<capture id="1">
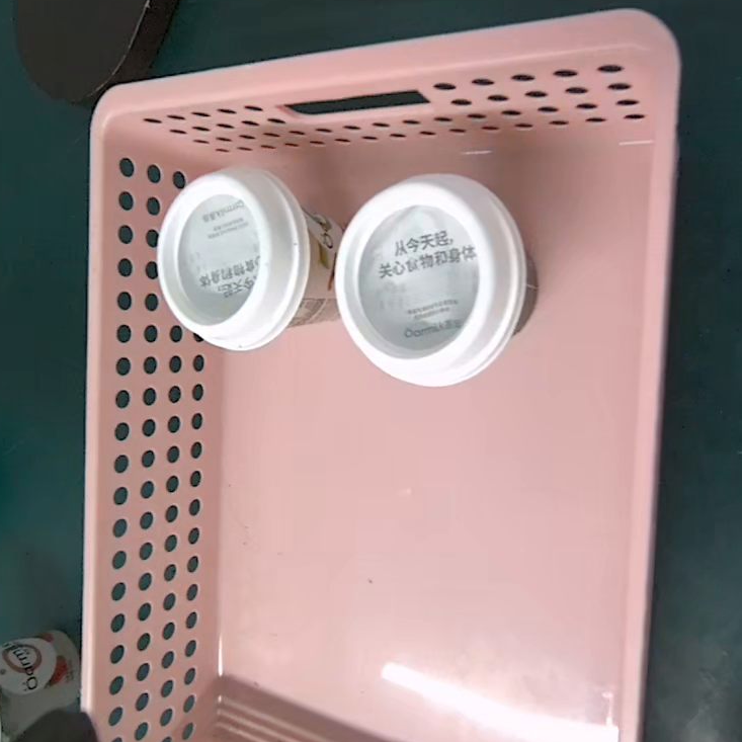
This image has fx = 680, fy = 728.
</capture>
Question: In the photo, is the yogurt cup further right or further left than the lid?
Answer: left

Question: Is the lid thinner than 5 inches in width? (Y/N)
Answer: Y

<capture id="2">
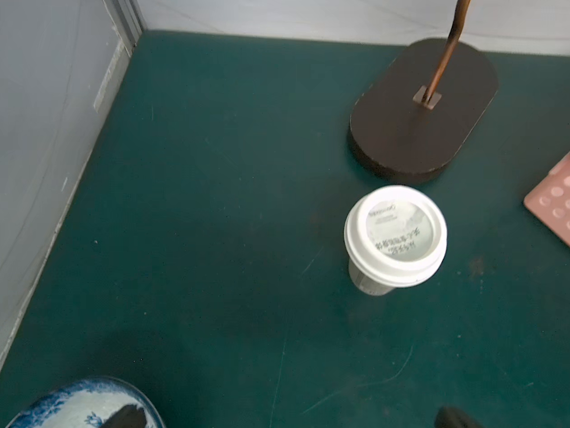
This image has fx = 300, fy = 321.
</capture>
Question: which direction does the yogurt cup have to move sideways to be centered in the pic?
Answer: left

